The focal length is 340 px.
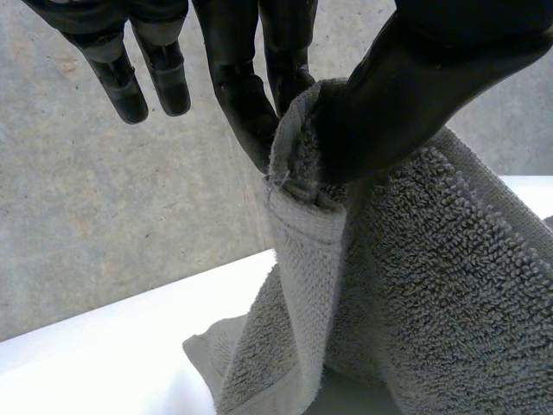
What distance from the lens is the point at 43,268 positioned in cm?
56.7

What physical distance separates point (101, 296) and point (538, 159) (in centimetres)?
121.0

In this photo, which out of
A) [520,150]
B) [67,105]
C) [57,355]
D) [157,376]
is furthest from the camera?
[520,150]

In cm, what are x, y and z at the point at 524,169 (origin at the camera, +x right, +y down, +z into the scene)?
(72.4, -11.9, 98.6)

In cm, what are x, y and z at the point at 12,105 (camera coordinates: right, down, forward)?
(-41.9, -16.6, 53.2)

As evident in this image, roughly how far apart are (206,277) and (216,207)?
13.6cm

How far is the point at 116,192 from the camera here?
598mm

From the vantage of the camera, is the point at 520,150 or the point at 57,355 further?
the point at 520,150

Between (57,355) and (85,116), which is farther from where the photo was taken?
(85,116)

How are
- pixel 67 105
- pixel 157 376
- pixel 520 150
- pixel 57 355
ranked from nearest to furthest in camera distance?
pixel 157 376, pixel 57 355, pixel 67 105, pixel 520 150

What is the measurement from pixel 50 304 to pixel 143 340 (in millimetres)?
248

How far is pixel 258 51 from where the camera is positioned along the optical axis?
2.190ft

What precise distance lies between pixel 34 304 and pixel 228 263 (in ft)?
1.108

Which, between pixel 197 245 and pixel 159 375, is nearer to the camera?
pixel 159 375

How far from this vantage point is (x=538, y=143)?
1.001m

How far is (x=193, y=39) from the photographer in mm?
622

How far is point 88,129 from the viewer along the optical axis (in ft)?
1.880

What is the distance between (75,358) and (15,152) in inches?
13.40

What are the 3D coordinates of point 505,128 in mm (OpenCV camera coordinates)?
(642, -231, 945)

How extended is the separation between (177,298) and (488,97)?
931 mm

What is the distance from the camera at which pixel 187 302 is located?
0.536 metres

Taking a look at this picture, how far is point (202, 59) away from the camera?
63.1 centimetres

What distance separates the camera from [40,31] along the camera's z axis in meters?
0.537
